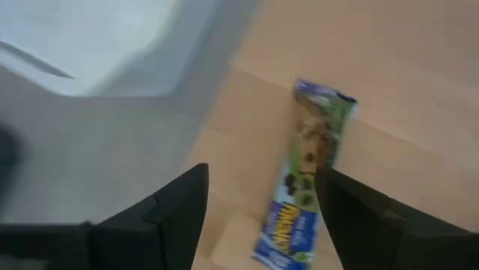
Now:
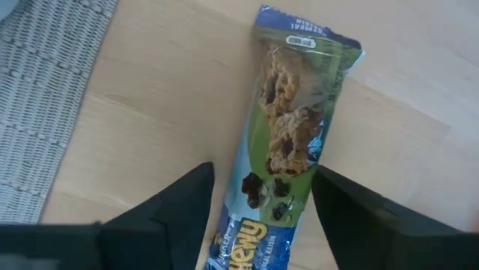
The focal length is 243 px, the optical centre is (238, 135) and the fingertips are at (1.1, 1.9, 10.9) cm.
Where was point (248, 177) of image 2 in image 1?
[287, 176]
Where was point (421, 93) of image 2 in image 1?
[410, 130]
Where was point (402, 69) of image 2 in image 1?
[394, 115]
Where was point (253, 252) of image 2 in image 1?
[290, 227]
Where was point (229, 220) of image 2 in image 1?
[273, 202]
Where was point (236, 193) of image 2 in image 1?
[279, 185]
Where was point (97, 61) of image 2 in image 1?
[211, 110]
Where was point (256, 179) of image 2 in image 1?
[292, 177]
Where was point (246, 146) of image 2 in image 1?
[287, 158]
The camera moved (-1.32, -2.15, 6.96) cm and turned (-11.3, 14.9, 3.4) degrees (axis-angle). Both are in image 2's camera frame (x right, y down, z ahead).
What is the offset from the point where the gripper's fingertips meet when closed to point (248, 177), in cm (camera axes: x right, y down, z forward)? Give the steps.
Match in image 1: (287, 176)
Lens distortion: small
With the camera's turn undone = (287, 176) rotated by (11.3, -14.9, -3.4) degrees = (224, 126)
Parallax in y = 126 − 177 = -51 px
Pixels from centre = 126 − 135 = -9 px
Depth = (focal length × move down − pixels from centre × move ahead) / parallax = (243 × (-2.15) − (-9) × 6.96) / (-51) = (-522.45 − (-62.64)) / (-51) = -459.81 / (-51) = 9.0 cm
Right of the camera = (x − centre x) × depth / focal length = (248 − 238) × 9.0 / 243 = 0.4 cm
Down from the camera = (y − centre y) × depth / focal length = (177 − 135) × 9.0 / 243 = 1.6 cm
Offset = (right, down, depth) − fingertips = (0.4, 1.6, 9.0) − (1.1, 1.9, 10.9) = (-0.7, -0.3, -1.9) cm
Would the fingertips close on that exact spot? yes
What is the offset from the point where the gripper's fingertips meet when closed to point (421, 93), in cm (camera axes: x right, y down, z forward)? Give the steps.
Match in image 1: (410, 130)
Lens distortion: small
With the camera's turn undone = (410, 130) rotated by (11.3, -14.9, -3.4) degrees = (329, 77)
Parallax in x = 329 − 421 = -92 px
Pixels from centre = 329 − 238 = 91 px
Depth = (focal length × move right − pixels from centre × move ahead) / parallax = (243 × (-1.32) − 91 × 6.96) / (-92) = (-320.76 − 633.36) / (-92) = -954.12 / (-92) = 10.4 cm
Right of the camera = (x − centre x) × depth / focal length = (421 − 238) × 10.4 / 243 = 7.8 cm
Down from the camera = (y − centre y) × depth / focal length = (93 − 135) × 10.4 / 243 = -1.8 cm
Offset = (right, down, depth) − fingertips = (7.8, -1.8, 10.4) − (1.1, 1.9, 10.9) = (6.7, -3.7, -0.5) cm
Would the fingertips close on that exact spot? no
